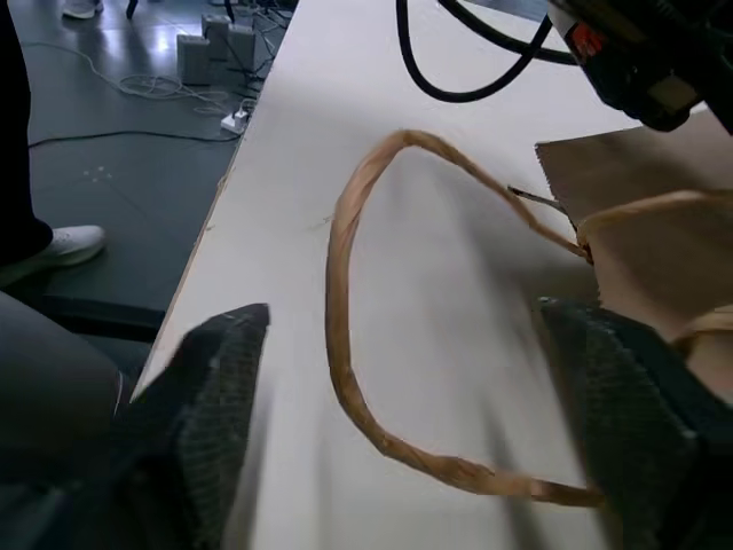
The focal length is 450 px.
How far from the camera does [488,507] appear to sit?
114mm

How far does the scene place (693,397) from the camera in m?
0.065

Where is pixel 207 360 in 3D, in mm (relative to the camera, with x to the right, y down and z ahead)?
(-25, 14, 74)

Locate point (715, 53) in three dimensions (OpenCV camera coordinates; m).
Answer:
(0.093, -0.058, 0.117)

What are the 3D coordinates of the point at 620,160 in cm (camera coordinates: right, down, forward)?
(9.9, -4.3, 17.0)

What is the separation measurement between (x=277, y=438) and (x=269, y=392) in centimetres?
1.3

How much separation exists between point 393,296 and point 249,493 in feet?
0.273

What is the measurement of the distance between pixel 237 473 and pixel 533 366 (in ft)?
0.367

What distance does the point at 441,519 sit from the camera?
0.109 meters

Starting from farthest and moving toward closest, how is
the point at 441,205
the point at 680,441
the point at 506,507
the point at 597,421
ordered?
the point at 441,205, the point at 506,507, the point at 597,421, the point at 680,441

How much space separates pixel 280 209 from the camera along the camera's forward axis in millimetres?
187

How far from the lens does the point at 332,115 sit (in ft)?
0.841

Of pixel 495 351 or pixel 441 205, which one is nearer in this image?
pixel 495 351

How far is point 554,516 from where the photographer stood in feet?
0.381

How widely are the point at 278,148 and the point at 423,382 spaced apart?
0.448 feet

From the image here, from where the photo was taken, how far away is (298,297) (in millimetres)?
154

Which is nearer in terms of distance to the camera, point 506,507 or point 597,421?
point 597,421

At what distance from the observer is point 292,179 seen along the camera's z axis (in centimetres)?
20.4

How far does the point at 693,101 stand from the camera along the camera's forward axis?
0.438 ft

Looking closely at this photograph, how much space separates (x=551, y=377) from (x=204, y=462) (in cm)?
12.6

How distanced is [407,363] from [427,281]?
42 millimetres

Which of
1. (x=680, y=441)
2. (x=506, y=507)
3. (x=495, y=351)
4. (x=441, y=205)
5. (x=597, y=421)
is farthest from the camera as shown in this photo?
(x=441, y=205)
